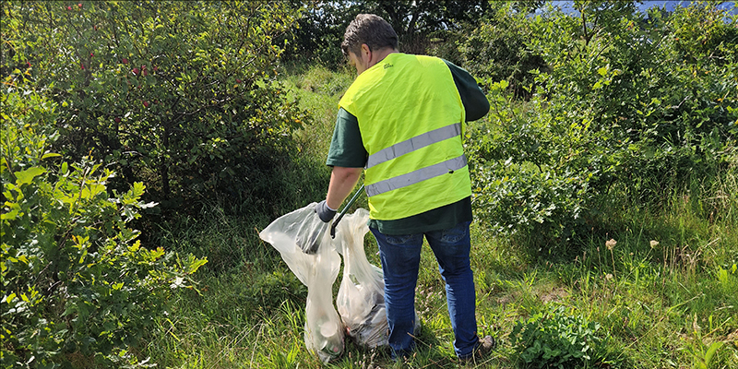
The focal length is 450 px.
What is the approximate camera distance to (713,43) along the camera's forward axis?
445 cm

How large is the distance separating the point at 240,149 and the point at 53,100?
4.97 ft

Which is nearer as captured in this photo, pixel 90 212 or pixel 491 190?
pixel 90 212

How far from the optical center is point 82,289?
1.91 meters

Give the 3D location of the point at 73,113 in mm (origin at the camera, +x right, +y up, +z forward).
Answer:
(-2316, 553, 3516)

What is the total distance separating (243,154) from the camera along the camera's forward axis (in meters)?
4.39

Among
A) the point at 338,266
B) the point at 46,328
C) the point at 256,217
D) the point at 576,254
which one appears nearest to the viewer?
the point at 46,328

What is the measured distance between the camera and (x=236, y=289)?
312cm

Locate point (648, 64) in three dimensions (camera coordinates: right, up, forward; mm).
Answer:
(2202, 950, 3541)

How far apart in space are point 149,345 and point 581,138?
313 centimetres

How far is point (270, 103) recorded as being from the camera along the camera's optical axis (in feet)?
14.1

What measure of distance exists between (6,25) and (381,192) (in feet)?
11.1

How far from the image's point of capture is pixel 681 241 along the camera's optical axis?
288cm

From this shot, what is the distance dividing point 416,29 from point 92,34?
387 inches

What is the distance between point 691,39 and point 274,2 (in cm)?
403

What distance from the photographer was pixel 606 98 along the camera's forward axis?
3.57 metres

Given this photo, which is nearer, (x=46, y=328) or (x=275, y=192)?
(x=46, y=328)

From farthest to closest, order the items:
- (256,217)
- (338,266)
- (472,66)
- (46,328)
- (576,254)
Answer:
(472,66) → (256,217) → (576,254) → (338,266) → (46,328)

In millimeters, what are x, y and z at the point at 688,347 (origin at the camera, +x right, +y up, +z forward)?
(1536, -782, 2156)

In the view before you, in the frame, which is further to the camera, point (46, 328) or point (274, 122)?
point (274, 122)

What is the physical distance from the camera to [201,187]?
13.3 ft

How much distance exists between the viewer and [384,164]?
6.84ft

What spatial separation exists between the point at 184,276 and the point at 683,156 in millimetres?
3557
